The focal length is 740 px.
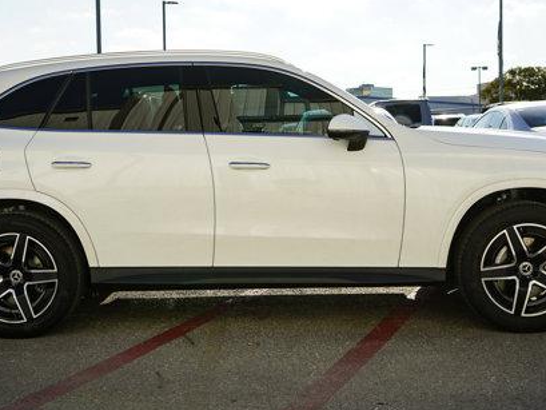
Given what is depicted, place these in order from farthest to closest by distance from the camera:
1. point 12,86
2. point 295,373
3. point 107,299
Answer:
point 107,299, point 12,86, point 295,373

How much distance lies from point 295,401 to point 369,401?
342mm

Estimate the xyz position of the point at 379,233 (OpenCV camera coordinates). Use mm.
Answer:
(636, 166, 4441)

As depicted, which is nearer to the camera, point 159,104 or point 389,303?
point 159,104

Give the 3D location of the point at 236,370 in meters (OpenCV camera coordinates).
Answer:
(-0.19, 0.88, 3.96)

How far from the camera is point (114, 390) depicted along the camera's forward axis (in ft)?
12.0

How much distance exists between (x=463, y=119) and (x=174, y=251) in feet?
43.1

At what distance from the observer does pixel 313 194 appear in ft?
14.3

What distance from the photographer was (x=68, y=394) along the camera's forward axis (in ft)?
11.9

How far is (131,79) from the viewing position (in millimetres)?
4581

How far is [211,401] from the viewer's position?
352 centimetres

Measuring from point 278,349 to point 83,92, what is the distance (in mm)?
1974

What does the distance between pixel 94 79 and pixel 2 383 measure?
190cm

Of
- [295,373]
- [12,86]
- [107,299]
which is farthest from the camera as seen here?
[107,299]

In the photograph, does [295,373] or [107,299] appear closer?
[295,373]

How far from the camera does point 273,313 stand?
518cm

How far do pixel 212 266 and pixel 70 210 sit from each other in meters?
0.92

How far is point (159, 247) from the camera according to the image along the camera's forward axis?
443cm

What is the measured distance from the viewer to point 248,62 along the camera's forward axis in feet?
15.2

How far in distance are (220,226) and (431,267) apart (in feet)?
4.25

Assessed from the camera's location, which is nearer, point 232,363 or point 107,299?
point 232,363

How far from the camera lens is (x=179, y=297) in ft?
18.8

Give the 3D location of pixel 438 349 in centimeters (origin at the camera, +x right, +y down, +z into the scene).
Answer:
(94, 82, 430)
